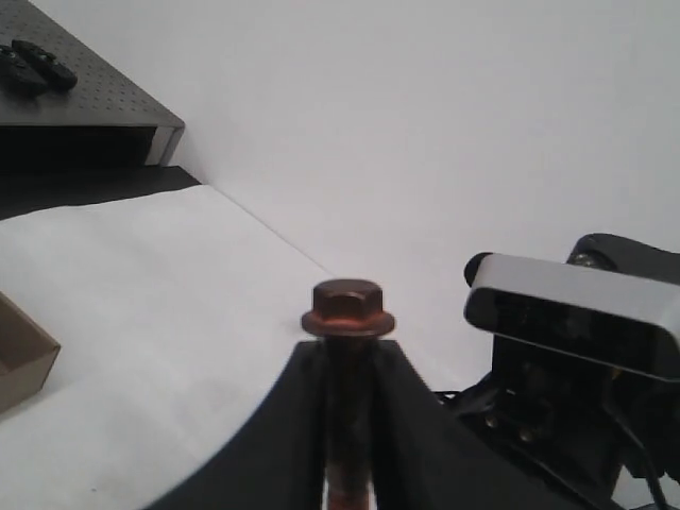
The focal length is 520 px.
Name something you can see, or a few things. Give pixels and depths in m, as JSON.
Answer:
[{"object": "copper-coloured bolt", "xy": [347, 309], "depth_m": 0.104}]

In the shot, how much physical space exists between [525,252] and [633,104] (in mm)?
205

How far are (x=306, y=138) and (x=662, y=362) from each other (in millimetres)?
606

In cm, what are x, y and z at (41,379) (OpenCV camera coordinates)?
(-21.9, 10.8, 38.9)

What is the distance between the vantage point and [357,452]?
0.349ft

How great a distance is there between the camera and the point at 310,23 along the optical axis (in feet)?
2.32

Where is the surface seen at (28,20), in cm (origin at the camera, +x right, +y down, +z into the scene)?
(-47.4, -32.2, 80.3)

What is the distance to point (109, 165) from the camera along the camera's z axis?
2.381 ft

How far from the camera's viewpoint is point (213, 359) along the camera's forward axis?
0.52 meters

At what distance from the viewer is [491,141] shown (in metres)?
0.65

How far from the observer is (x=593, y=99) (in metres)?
0.60

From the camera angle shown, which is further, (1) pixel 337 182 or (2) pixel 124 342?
(1) pixel 337 182

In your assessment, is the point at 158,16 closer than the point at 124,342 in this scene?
No

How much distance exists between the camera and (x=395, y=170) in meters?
0.70

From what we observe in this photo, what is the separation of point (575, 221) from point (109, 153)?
1.987 ft

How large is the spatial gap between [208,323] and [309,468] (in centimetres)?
50.2

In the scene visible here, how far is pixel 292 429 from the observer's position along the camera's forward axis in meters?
0.08

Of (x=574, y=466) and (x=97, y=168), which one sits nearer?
(x=574, y=466)
